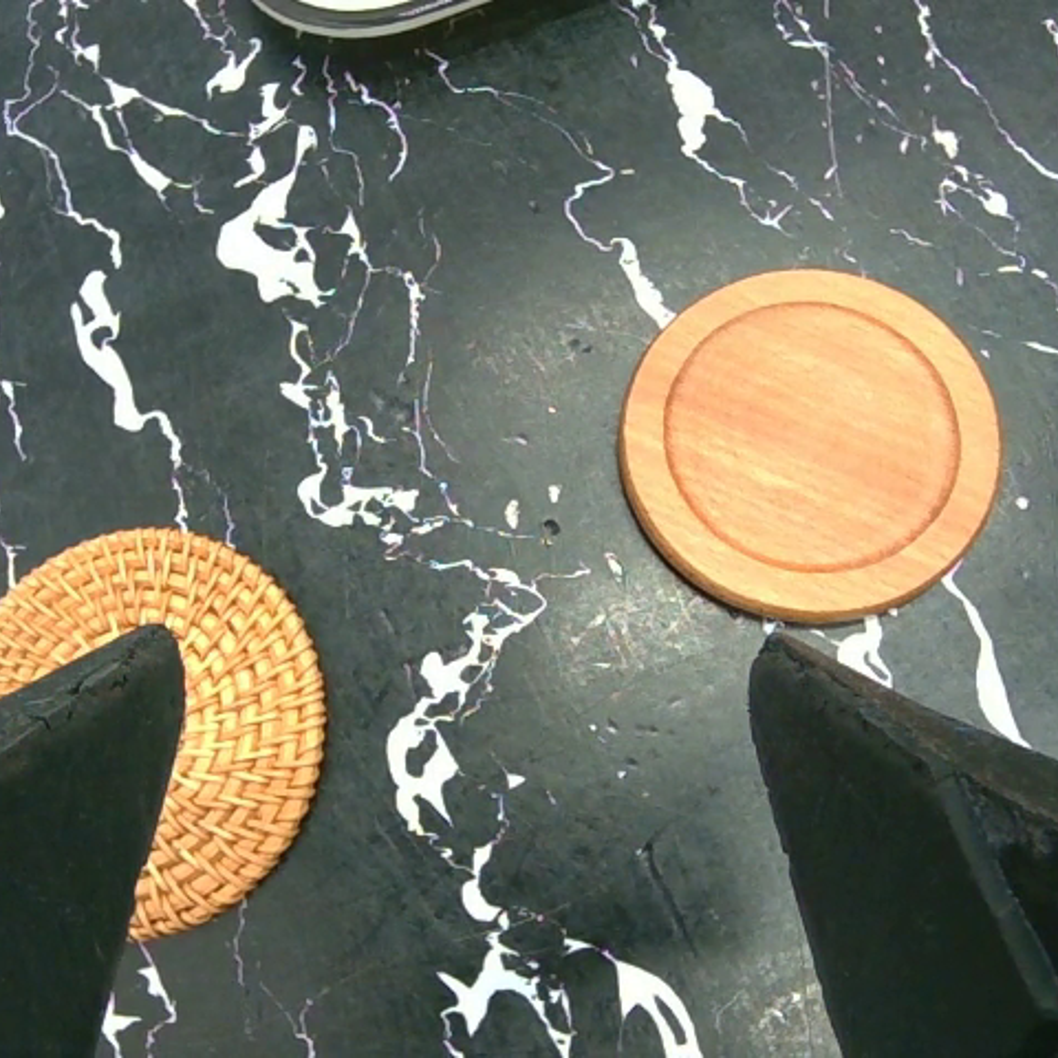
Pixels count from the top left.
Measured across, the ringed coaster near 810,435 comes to 0.089 metres.
